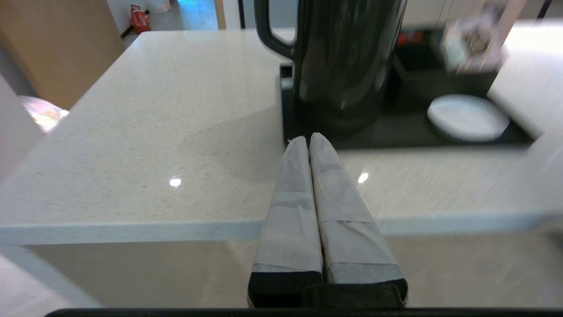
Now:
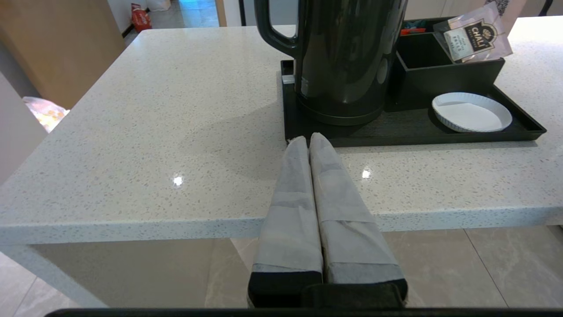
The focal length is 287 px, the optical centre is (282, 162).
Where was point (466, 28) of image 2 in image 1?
[462, 36]
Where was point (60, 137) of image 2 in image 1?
[58, 137]
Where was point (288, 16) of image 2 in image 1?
[287, 19]
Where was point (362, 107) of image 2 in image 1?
[360, 111]
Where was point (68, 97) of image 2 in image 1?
[66, 97]
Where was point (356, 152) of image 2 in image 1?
[353, 155]
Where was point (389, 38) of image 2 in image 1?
[387, 44]
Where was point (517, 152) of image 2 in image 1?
[511, 157]
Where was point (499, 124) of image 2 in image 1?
[494, 129]
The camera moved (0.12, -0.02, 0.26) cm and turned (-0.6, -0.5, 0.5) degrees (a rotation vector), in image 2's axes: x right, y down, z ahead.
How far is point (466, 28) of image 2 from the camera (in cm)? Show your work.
Match in image 1: (462, 36)
Lens distortion: small
Corrected for the turn = (462, 36) rotated by (0.6, 0.5, -0.5) degrees = (465, 30)
Parallax in y = 30 - 28 = 2 px, too small to triangulate
Depth ~ 45.0 cm
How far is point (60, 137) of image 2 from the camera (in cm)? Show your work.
Match in image 1: (58, 137)
Lens distortion: small
Corrected for the turn = (58, 137) rotated by (0.6, 0.5, -0.5) degrees = (62, 136)
Parallax in x = 62 - 60 = 2 px, too small to triangulate
Depth ~ 43.4 cm
